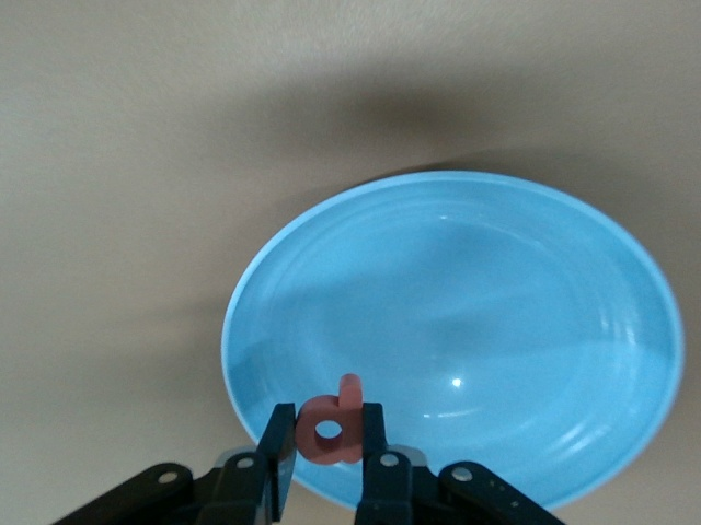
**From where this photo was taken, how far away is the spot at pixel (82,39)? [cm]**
16.2 cm

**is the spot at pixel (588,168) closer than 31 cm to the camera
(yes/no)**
yes

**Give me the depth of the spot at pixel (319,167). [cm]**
17.5 cm

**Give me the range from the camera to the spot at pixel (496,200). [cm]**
15.7 cm

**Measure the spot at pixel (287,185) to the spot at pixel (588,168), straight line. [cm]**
12.1 cm

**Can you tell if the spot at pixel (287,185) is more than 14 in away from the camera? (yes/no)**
no

